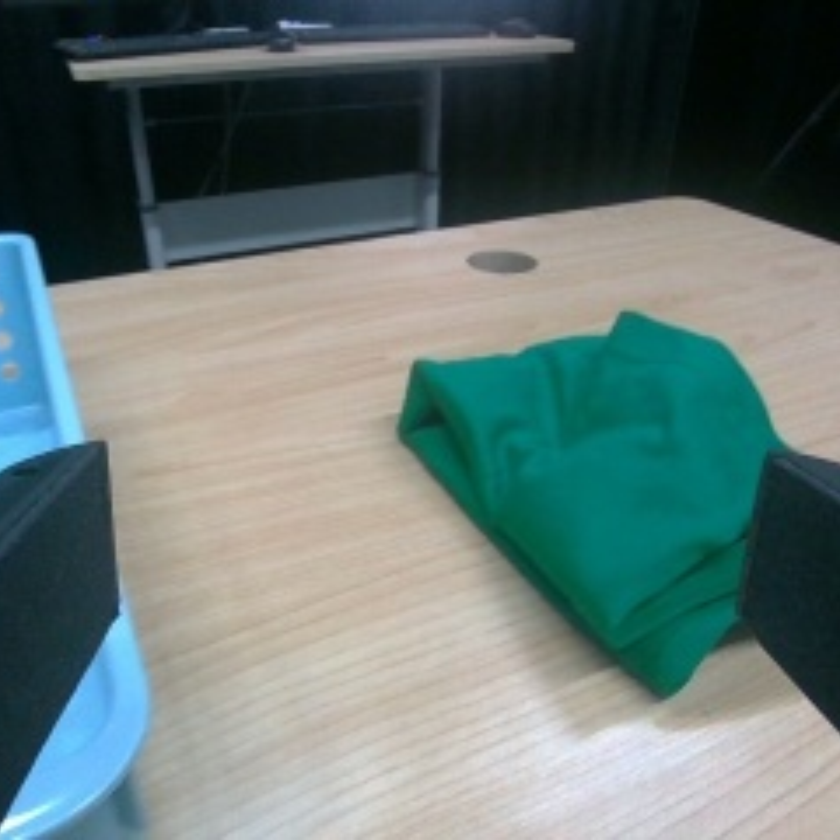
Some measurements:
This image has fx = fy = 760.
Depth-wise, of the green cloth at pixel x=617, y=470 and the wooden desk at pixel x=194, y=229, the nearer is the green cloth.
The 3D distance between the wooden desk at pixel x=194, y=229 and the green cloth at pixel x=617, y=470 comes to 1900 millimeters.
